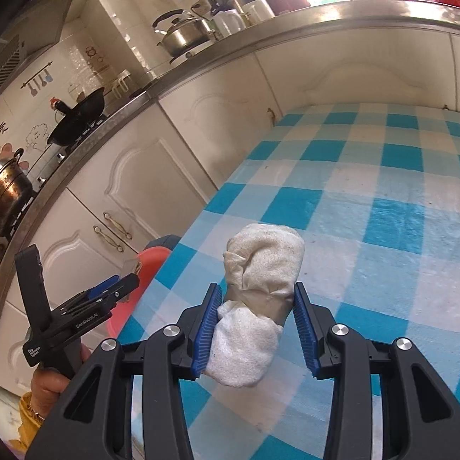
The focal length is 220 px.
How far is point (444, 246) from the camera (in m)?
0.135
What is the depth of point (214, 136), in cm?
63.6
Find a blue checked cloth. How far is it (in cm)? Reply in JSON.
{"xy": [413, 208], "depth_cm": 17.0}
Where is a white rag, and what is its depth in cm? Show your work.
Location: (262, 256)
Opposite edges: (224, 298), (288, 313)
Size in pixels = √((288 - 224)² + (313 - 298)²) = 66 px
Actual size ≈ 3.5 cm
Depth = focal length · actual size / size in pixels = 220 · 3.5 / 66 = 11.7 cm
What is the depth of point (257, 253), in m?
0.121
